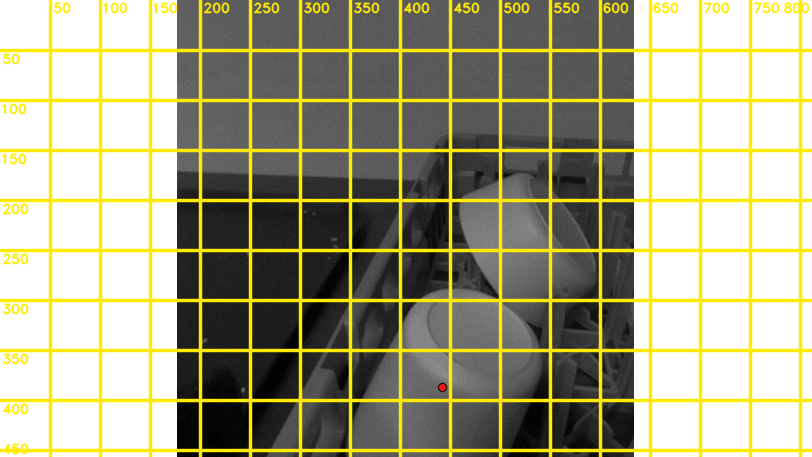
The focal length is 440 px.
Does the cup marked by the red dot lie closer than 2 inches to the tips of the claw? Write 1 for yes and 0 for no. 0
